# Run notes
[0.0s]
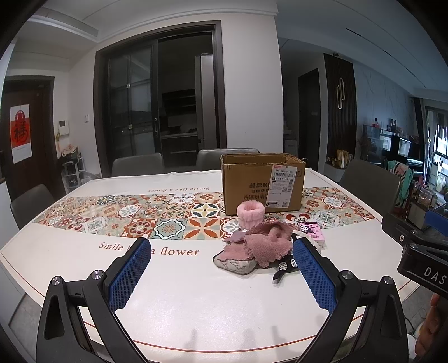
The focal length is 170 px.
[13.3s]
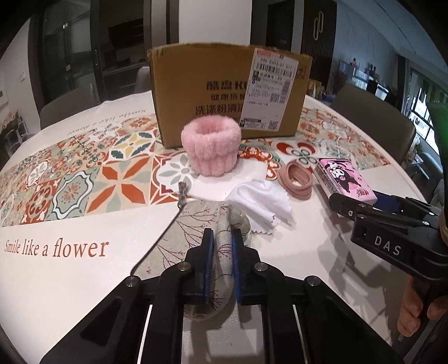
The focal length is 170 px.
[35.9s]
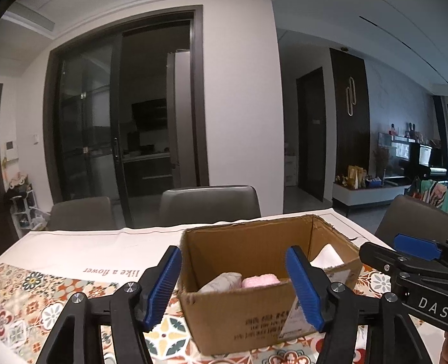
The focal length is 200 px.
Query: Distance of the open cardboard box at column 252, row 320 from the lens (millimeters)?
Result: 182
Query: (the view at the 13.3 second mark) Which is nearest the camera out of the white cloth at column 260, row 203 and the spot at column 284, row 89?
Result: white cloth at column 260, row 203
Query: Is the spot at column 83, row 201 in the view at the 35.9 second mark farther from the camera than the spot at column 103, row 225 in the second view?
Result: Yes.
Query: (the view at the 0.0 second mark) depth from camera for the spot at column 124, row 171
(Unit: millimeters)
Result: 942
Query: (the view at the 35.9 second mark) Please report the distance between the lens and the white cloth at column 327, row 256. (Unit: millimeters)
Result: 254
